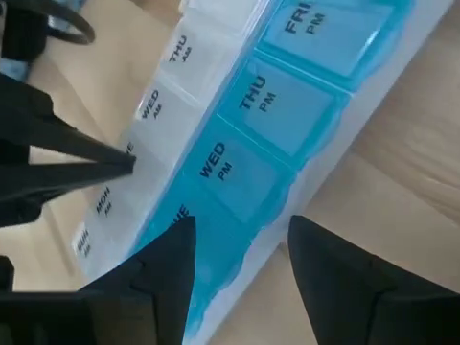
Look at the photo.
Input: Measure the sideways offset of the pill organiser @ (281, 68) from the jaws. Measure in inches.
Output: Right 0.5 inches
Input: Would the hand remain short of the pill organiser @ (281, 68) following a 1.7 inches forward move along its axis? Write 1 for yes and 0 for no.
Output: 0
